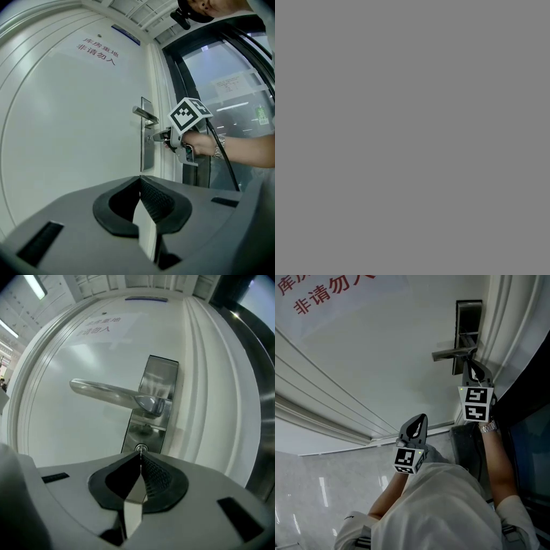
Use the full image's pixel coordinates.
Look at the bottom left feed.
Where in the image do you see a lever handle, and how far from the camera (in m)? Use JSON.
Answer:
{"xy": [108, 392], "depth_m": 0.088}

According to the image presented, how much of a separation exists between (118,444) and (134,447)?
0.110ft

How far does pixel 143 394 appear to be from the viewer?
0.083 metres

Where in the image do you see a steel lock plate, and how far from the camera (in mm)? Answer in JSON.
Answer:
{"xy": [159, 377], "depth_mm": 149}

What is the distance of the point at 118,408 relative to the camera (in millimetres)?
153

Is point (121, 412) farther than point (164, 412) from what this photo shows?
Yes

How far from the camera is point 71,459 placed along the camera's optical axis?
5.81 inches

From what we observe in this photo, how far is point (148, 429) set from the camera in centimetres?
13.1

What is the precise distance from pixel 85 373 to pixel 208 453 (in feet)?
0.981

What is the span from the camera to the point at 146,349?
6.60 inches

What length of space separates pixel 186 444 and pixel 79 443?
206 mm

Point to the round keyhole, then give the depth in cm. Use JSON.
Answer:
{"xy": [141, 448], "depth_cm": 12.8}

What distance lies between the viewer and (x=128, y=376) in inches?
6.33

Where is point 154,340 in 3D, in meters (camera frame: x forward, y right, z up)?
(0.171, 0.045, 0.194)

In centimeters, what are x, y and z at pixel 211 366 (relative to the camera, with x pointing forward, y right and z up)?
(10.8, 14.3, 8.9)

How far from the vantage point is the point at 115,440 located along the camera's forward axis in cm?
14.5

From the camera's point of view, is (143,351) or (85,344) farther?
(85,344)

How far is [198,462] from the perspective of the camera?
91 mm

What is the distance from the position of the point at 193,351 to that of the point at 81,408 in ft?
0.906

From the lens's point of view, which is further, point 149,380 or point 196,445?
point 149,380
